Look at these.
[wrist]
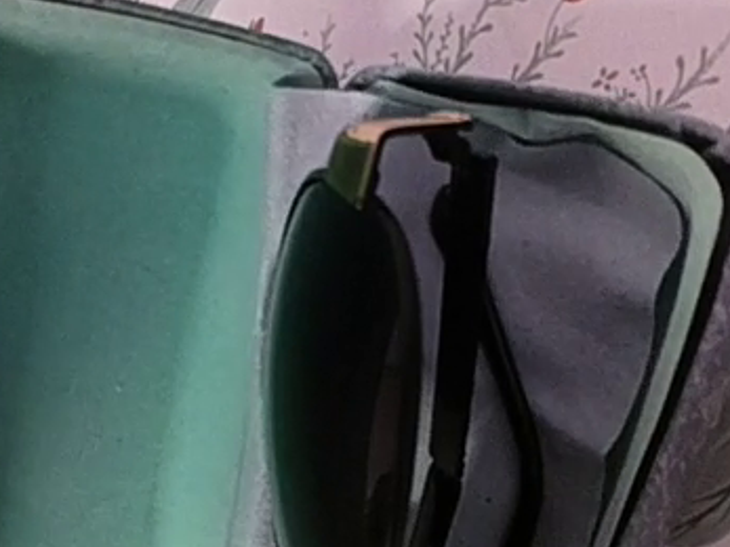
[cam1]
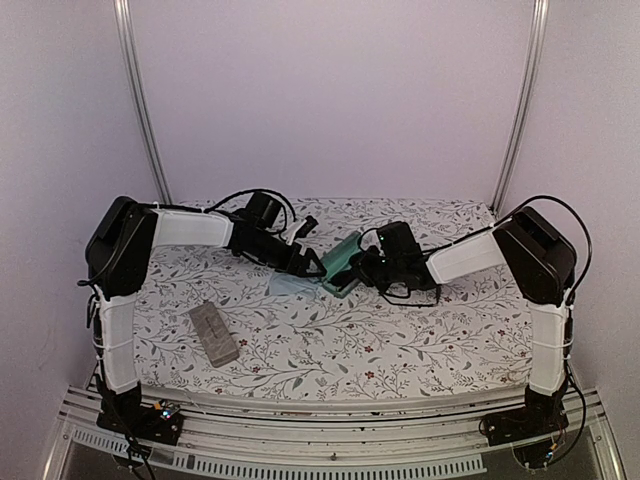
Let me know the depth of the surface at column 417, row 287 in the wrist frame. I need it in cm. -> 9cm
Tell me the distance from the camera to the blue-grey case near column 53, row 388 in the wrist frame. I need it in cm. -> 9cm
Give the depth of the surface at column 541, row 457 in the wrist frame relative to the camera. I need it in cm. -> 9cm
